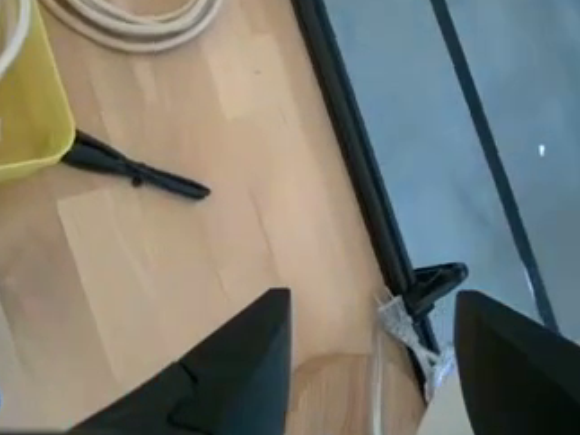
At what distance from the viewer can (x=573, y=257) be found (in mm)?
2036

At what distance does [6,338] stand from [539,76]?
216.5 cm

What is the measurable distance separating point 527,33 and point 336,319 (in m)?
2.01

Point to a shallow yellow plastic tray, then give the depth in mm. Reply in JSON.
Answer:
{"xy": [22, 146], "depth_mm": 379}

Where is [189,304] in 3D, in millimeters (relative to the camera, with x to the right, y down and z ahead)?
(-72, 63, 425)

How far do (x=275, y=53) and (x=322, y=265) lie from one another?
7.28 inches

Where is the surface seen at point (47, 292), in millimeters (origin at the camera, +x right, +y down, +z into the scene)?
(-154, 47, 380)

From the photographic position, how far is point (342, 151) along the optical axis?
517 millimetres

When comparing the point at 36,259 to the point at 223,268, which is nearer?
the point at 36,259

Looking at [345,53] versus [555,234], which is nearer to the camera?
[345,53]

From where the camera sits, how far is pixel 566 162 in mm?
2115

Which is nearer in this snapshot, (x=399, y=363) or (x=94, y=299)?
(x=94, y=299)

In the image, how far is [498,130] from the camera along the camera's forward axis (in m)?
1.95

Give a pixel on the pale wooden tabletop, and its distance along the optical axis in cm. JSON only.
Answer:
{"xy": [237, 164], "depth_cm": 46.4}

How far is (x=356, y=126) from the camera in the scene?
1.692 feet

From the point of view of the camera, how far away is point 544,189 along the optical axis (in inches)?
79.47

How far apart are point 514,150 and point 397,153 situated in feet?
1.78

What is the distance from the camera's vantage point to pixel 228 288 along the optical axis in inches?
17.42

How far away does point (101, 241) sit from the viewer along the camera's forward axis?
0.40 meters
